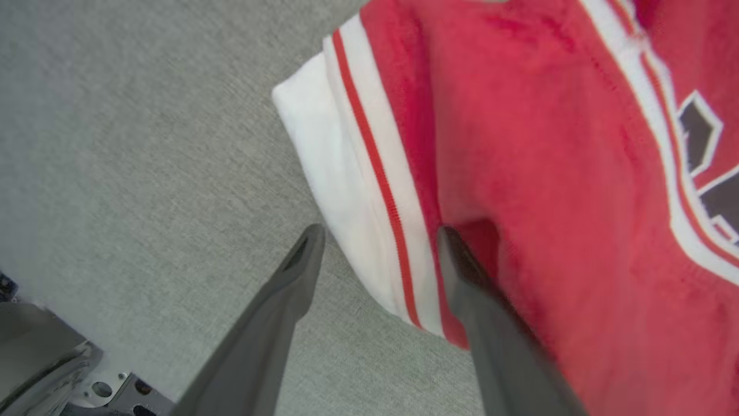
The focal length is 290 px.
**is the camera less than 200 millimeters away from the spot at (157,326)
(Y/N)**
Y.

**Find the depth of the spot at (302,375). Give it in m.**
0.133 meters.

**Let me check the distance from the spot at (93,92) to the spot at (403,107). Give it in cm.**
12.0 centimeters.

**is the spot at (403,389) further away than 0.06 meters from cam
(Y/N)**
Y.

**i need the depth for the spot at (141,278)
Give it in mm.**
125 millimeters.

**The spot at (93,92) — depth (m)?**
0.106 meters.

